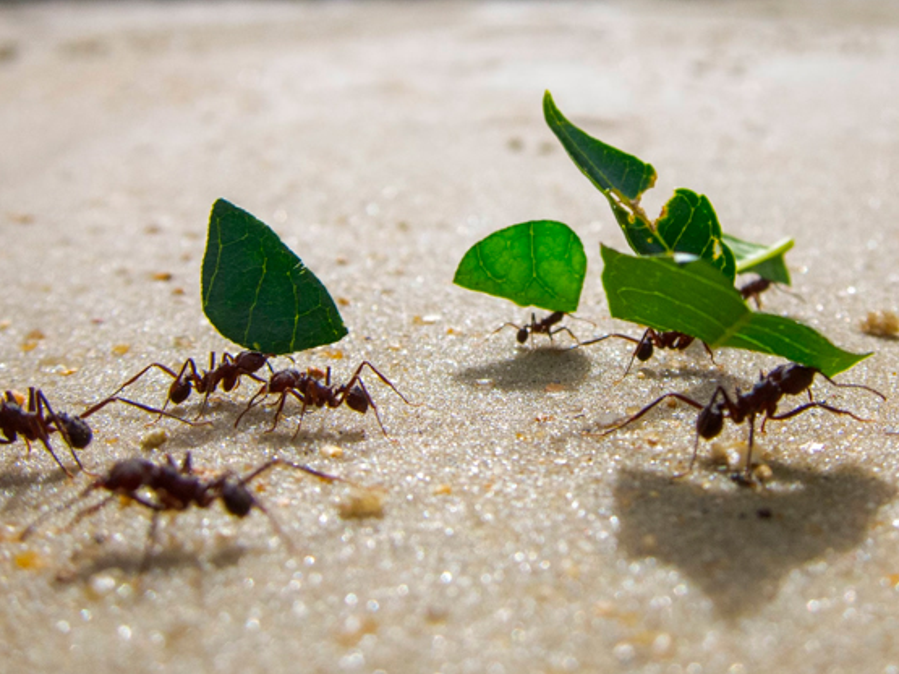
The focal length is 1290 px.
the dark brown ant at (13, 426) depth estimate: 8.3 cm
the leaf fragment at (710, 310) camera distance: 7.8 cm
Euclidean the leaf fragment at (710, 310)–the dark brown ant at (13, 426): 4.5 cm
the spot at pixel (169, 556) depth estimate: 7.3 cm
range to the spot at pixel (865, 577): 7.0 cm
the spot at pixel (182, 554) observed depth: 7.3 cm
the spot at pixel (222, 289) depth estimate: 8.9 cm
